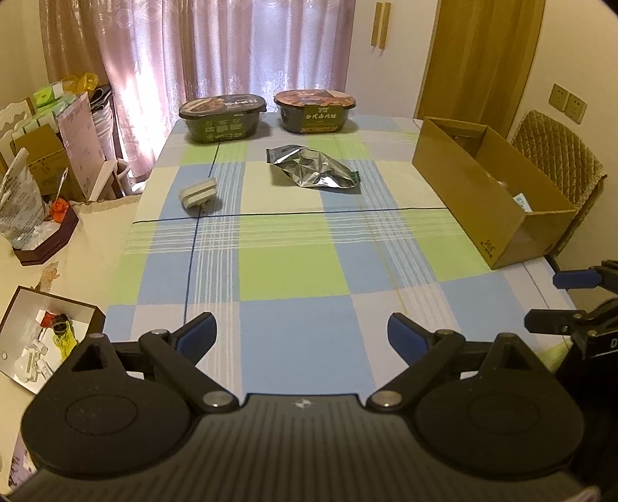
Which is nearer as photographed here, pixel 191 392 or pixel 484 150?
pixel 191 392

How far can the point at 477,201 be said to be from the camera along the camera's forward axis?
439 mm

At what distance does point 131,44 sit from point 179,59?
31.0cm

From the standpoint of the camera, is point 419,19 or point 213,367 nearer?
point 213,367

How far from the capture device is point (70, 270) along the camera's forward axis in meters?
0.665

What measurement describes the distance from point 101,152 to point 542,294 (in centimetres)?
174.5

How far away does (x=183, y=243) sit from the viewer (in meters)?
0.424

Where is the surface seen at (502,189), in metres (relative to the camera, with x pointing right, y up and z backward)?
(0.316, 0.090, -0.373)

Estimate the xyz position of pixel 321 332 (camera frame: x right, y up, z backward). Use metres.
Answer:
(0.023, -0.105, -0.340)

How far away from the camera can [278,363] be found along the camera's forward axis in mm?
308

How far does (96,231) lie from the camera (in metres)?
0.777

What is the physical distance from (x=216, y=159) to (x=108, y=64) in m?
1.298

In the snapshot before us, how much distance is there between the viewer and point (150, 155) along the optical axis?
1556mm

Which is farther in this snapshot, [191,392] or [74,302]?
[74,302]

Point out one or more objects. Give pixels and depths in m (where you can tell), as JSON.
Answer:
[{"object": "quilted chair", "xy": [556, 155]}, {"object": "open cardboard box", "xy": [491, 193], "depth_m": 0.402}, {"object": "checked tablecloth", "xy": [294, 270], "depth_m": 0.404}, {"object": "white-lined box", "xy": [43, 340]}, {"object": "crumpled silver foil bag", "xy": [313, 172], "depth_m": 0.523}, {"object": "small white plug adapter", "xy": [199, 193], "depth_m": 0.439}]

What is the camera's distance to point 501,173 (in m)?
0.569

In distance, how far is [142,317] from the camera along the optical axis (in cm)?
32.7

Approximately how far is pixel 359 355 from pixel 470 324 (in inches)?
6.92
